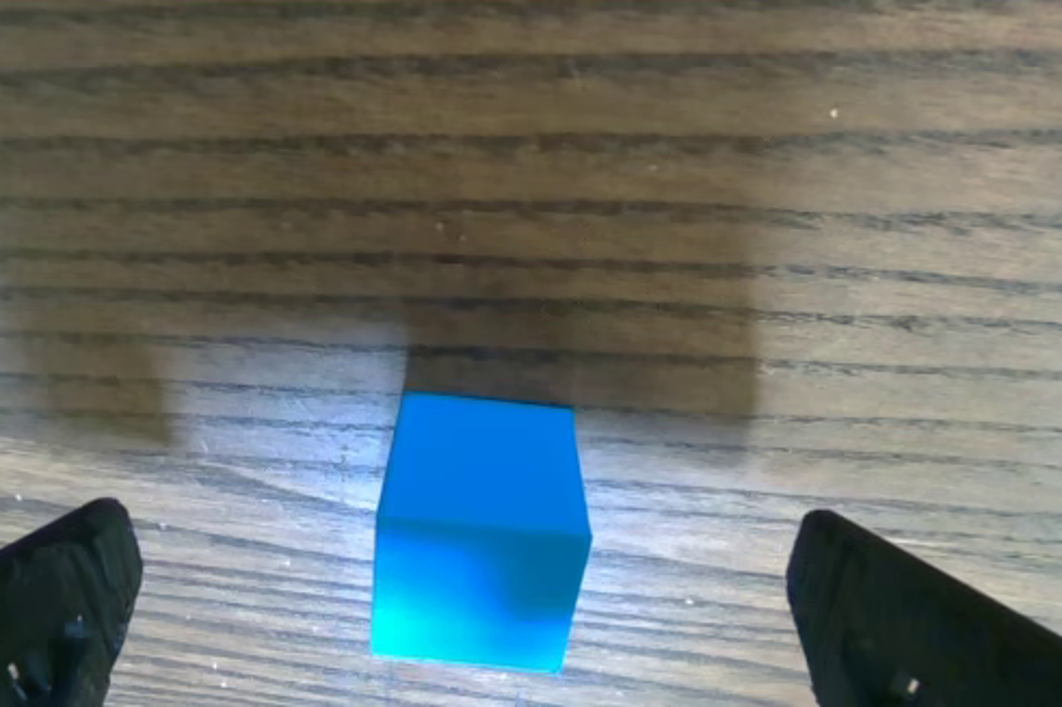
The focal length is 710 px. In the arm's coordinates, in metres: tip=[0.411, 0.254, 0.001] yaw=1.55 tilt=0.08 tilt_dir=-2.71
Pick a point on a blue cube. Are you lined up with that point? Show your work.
Blue cube: pixel (481, 530)
Spot straight below the gripper: (461, 542)
Error right in the image ≈ 0.003 m
Error up in the image ≈ 0.011 m
Image right, in the arm's axes = (cos(yaw), sin(yaw)) = (cos(1.55), sin(1.55)) = (0.021, 1.000)
Image up, in the arm's axes = (-sin(yaw), cos(yaw)) = (-1.000, 0.021)
Move = error right · image right + error up · image up = 0.003 · (0.021, 1.000) + 0.011 · (-1.000, 0.021) = (-0.011, 0.003) m
Target = tip + move = (0.411, 0.254) + (-0.011, 0.003) = (0.400, 0.257) m
Distance to move = √((-0.011)² + 0.003²) = 0.011 m
Lined up (within 0.02 m)? 0.011 < 0.02, so yes
